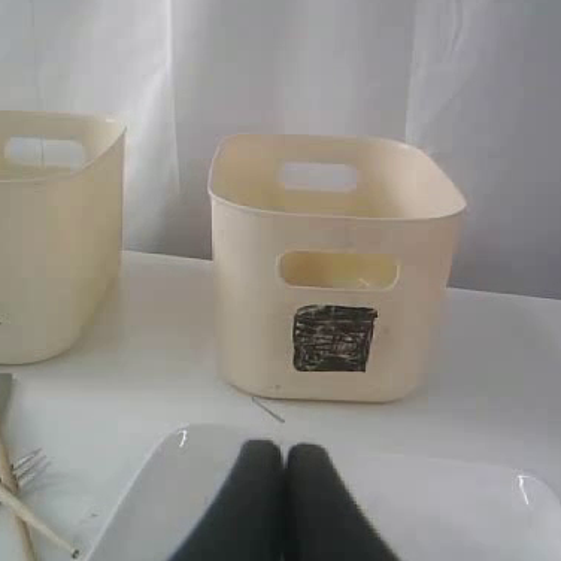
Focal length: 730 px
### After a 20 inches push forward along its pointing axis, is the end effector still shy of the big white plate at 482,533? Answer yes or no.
no

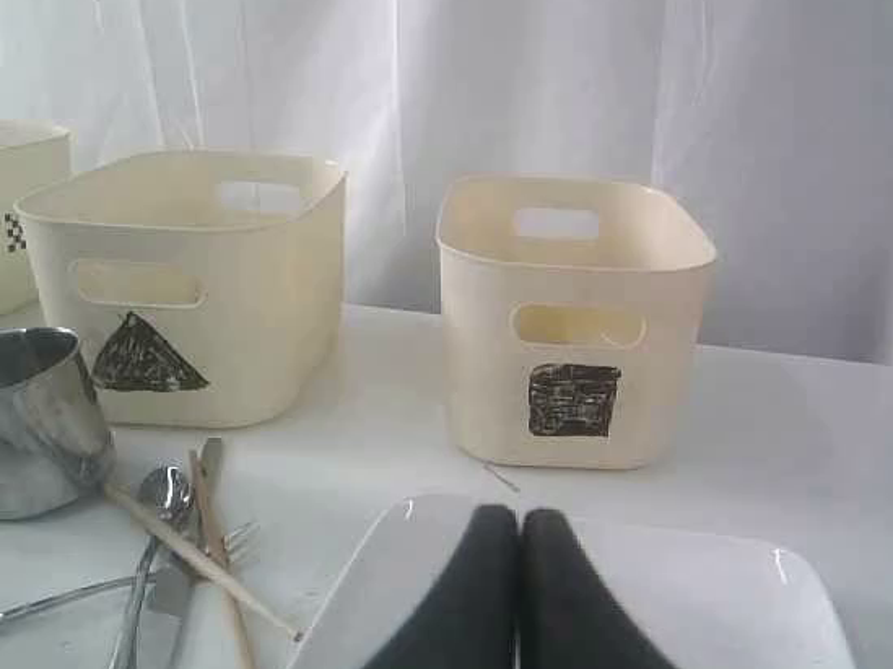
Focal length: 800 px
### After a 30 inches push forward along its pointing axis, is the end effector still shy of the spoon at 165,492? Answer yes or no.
no

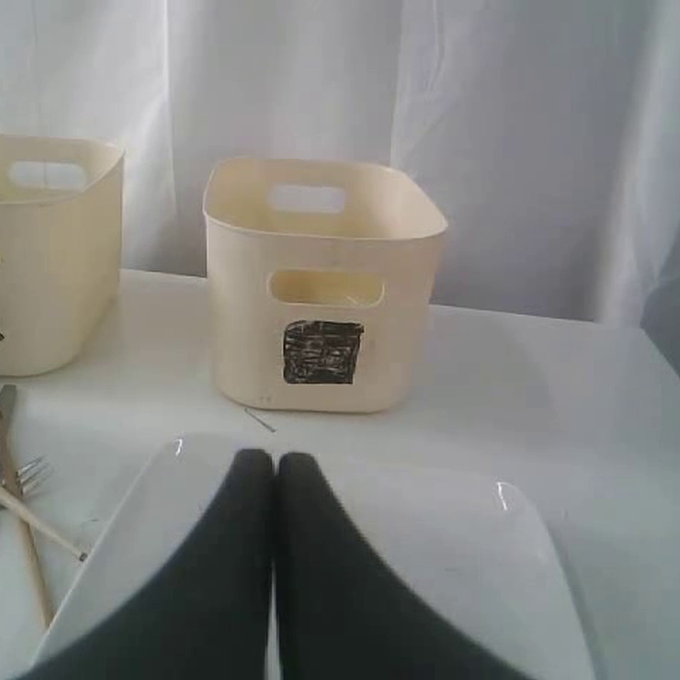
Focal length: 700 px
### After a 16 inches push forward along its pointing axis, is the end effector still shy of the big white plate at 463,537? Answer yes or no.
no

